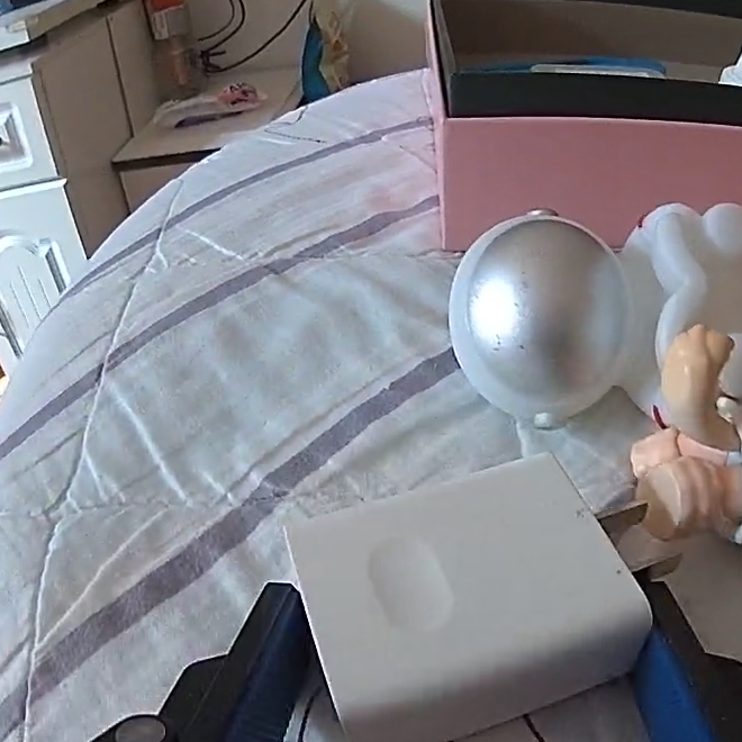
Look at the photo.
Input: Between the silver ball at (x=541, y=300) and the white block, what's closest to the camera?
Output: the white block
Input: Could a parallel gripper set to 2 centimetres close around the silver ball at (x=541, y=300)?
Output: no
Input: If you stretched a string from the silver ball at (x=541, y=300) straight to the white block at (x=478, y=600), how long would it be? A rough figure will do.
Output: 6 centimetres
